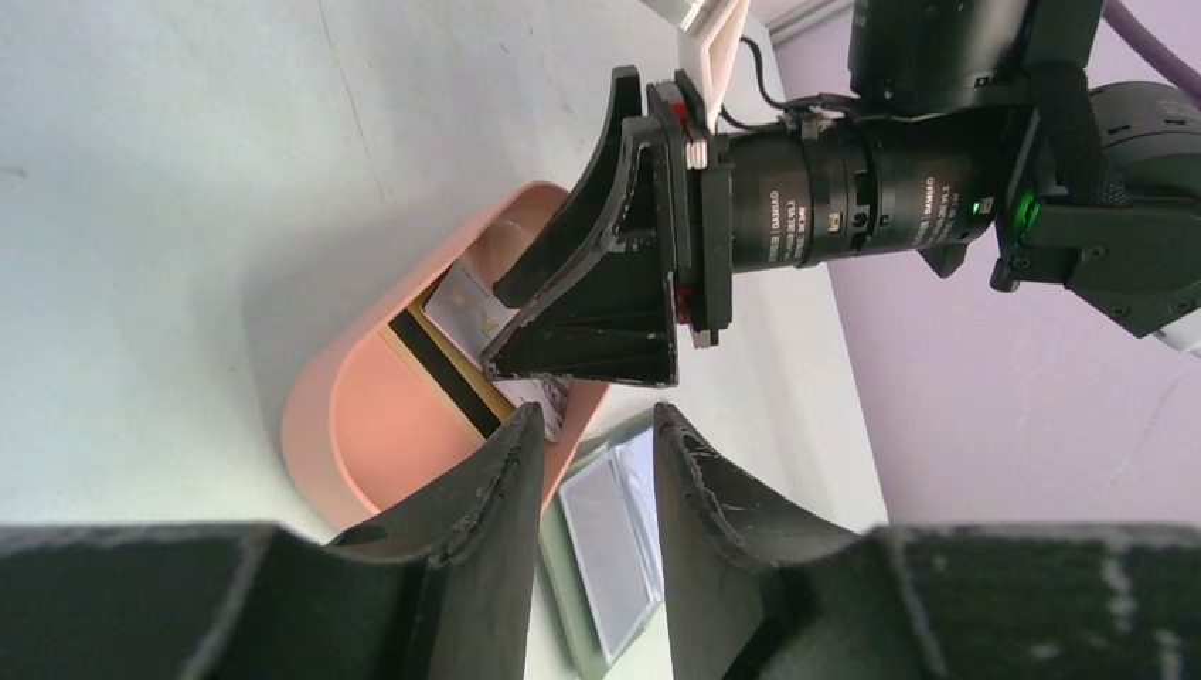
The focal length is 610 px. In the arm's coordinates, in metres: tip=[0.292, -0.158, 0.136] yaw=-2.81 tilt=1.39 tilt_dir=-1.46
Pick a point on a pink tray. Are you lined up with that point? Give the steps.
Pink tray: at (377, 438)
Spot straight below the gripper: (332, 478)
Error right in the image ≈ 0.013 m
Error up in the image ≈ 0.017 m
Image right, in the arm's axes = (cos(yaw), sin(yaw)) = (cos(-2.81), sin(-2.81)) = (-0.946, -0.326)
Image up, in the arm's axes = (-sin(yaw), cos(yaw)) = (0.326, -0.946)
Move = error right · image right + error up · image up = 0.013 · (-0.946, -0.326) + 0.017 · (0.326, -0.946) = (-0.007, -0.020) m
Target = tip + move = (0.292, -0.158) + (-0.007, -0.020) = (0.285, -0.178) m
Distance to move = √((-0.007)² + (-0.020)²) = 0.021 m
Lined up (within 0.02 m)? 0.021 ≥ 0.02, so no
